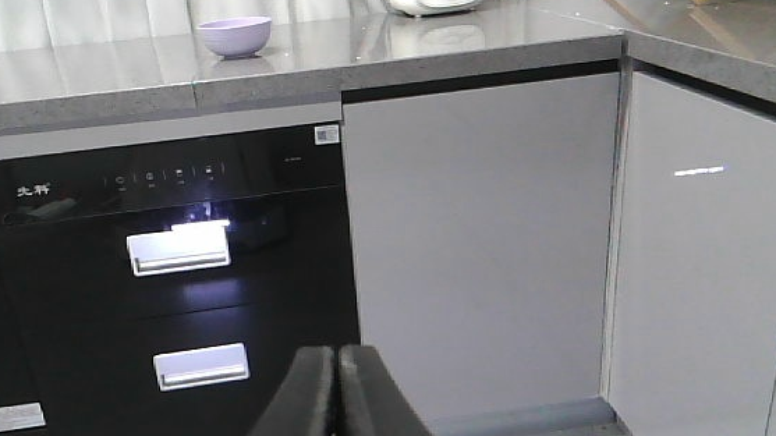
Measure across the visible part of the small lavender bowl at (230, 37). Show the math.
Actual size ≈ 11.3 cm
Opposite edges: (202, 37), (268, 37)
Apparent size = 268 - 202 = 66 px
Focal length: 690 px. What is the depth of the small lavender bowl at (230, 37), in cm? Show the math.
Distance = focal length * actual size / apparent size = 690 * 11.3 / 66 = 118.1 cm
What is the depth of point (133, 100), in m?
1.058
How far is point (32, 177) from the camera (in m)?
1.107
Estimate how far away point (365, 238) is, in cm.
120.8
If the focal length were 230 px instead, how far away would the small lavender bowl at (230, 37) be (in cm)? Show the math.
Distance = focal length * actual size / apparent size = 230 * 11.3 / 66 = 39.4 cm
